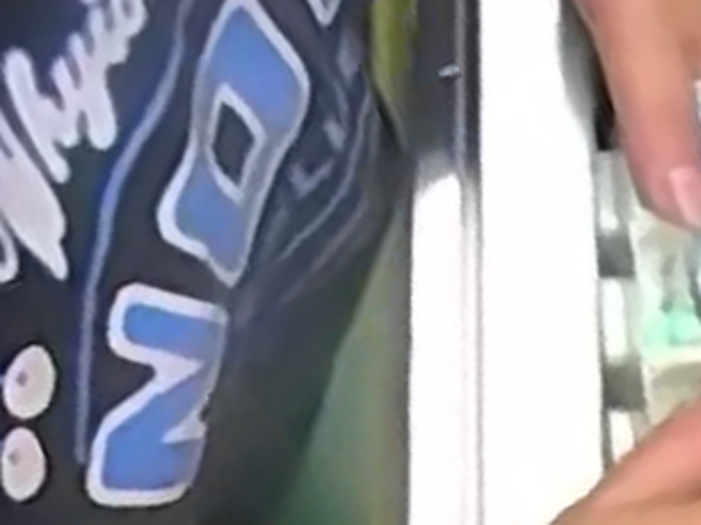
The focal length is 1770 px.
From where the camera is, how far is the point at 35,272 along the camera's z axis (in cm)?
29.3

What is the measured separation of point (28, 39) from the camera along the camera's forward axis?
11.28 inches

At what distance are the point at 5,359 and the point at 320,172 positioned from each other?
0.108 m

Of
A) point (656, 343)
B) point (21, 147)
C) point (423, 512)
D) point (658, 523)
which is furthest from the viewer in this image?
point (423, 512)

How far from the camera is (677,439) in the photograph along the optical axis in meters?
0.382

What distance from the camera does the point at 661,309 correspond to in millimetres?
422

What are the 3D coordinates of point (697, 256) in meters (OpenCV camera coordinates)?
(0.083, -0.001, 0.422)

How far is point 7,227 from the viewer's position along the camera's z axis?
287mm

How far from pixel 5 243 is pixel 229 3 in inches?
2.46

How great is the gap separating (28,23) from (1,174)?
24 mm

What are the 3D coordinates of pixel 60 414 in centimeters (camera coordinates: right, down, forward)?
(-4.8, 2.5, 30.0)

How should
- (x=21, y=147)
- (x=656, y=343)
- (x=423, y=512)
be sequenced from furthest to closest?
(x=423, y=512) > (x=656, y=343) > (x=21, y=147)

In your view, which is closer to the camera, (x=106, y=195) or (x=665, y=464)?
(x=106, y=195)

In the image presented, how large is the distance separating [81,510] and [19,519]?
0.053ft

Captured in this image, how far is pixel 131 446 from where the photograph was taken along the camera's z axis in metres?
0.317

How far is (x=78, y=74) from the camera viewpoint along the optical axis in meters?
0.294

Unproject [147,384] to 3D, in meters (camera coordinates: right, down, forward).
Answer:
(-0.036, 0.022, 0.319)

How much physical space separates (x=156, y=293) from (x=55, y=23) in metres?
0.053

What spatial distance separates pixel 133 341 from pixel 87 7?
0.060m

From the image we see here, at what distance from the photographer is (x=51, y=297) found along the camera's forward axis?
296mm

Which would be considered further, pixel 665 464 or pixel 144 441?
pixel 665 464

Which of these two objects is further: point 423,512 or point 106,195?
point 423,512

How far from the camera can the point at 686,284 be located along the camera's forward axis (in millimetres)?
423
